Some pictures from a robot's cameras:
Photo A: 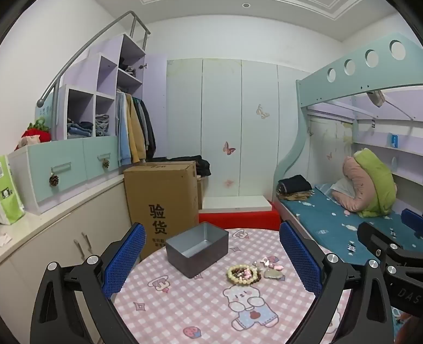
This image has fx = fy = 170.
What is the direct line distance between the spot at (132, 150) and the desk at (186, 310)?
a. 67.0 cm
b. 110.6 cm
b
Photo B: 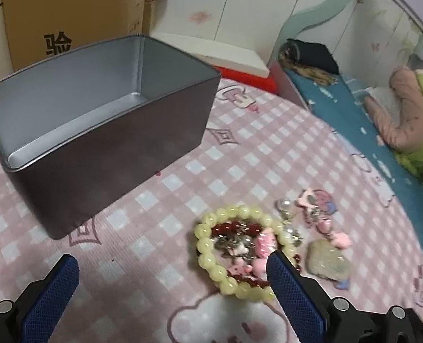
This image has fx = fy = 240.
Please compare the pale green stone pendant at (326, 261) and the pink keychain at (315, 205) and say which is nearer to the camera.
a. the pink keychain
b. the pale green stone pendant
b
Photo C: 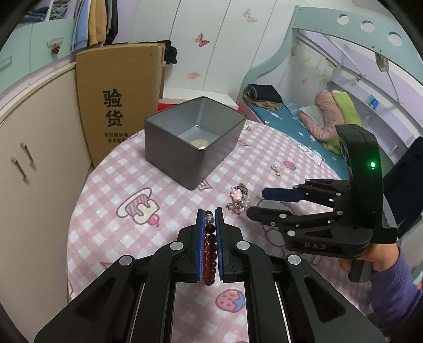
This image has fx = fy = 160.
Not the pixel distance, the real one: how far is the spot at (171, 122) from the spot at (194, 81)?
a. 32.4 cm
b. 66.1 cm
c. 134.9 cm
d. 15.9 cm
c
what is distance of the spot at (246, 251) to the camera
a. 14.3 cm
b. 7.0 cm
b
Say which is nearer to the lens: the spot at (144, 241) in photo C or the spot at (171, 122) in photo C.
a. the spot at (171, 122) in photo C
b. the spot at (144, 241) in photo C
b
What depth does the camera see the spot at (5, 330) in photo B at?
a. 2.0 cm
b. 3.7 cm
b
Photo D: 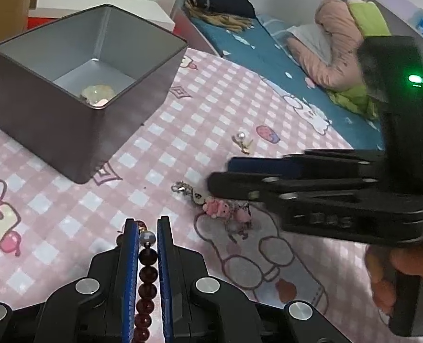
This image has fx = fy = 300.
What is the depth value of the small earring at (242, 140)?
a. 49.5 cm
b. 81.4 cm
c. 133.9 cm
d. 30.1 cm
d
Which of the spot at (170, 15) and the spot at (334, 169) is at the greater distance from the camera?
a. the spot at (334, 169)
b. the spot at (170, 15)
b
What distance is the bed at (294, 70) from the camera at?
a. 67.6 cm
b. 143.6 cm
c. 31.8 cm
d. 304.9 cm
b
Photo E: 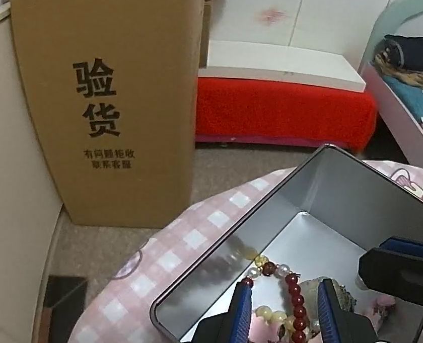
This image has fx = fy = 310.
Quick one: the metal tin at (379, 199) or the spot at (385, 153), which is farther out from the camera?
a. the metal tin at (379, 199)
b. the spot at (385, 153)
b
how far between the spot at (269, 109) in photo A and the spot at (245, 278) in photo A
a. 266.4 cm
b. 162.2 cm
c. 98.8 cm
b
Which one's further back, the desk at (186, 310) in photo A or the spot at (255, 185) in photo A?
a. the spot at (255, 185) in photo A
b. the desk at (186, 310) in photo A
a
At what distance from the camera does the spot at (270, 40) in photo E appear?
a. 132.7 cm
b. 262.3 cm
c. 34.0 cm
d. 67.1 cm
a
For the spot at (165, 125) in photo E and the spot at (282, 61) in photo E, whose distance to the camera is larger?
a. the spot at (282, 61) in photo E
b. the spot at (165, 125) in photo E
a
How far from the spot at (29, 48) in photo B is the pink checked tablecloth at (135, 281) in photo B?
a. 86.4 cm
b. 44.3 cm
a
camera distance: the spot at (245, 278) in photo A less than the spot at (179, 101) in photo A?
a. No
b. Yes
b
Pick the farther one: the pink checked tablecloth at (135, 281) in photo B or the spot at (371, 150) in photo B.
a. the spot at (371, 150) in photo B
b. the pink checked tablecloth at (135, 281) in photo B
a
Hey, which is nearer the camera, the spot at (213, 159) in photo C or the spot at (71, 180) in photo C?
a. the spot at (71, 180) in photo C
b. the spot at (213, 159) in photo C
b
